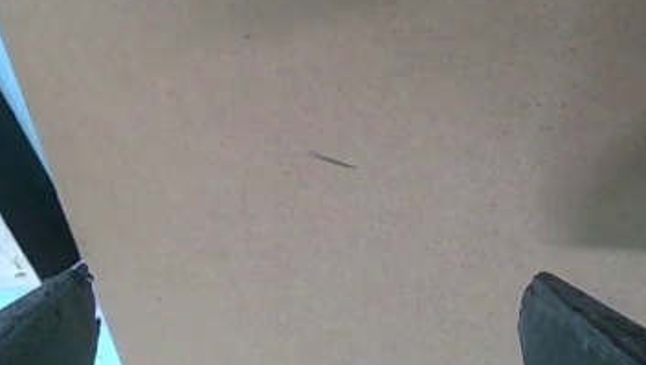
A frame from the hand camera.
What's the distance to the surface at (138,268) from the camera position, in cm? A rough figure will do.
=> 24
I want to know how far the surface at (290,312) is from the surface at (169,287). In cm, please. A rough figure will do.
=> 4
Quick check: how far is the surface at (467,88) from the surface at (138,268), in cm? A rough figure will do.
=> 13
Could you estimate how far the surface at (467,88) is from the camera, in cm? A rough figure will do.
=> 15
How much is the distance from the surface at (89,65) to the surface at (476,320), in cm? A rough figure will do.
=> 12
What's the z-distance of the surface at (197,270) from the camera, in cm? A rough figure will do.
=> 23
The surface at (169,287) is how far from the camera, in cm? A rough figure will do.
=> 24
how far away is the surface at (476,320) from the camera in this shot
In cm, please. A rough figure will do.
=> 18
